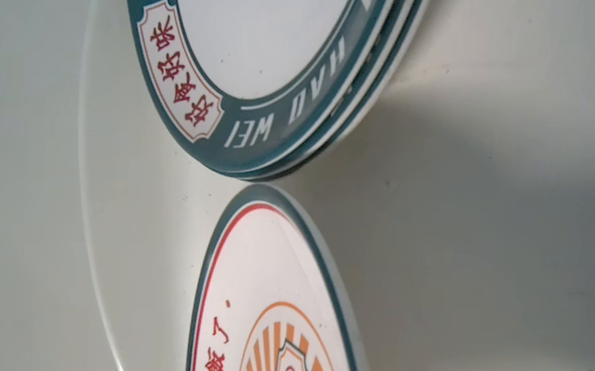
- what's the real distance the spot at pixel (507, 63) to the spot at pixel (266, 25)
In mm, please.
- Just about 91mm.
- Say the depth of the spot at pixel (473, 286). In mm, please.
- Its depth is about 123mm.
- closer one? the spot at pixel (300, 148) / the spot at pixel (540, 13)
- The spot at pixel (540, 13), by the look of it.
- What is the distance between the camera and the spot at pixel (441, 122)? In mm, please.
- The camera is 133mm from the spot at pixel (441, 122).
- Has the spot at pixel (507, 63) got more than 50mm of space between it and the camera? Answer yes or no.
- Yes.
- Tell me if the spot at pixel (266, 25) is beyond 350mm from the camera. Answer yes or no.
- No.
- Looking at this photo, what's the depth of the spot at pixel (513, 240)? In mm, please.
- It's about 113mm away.
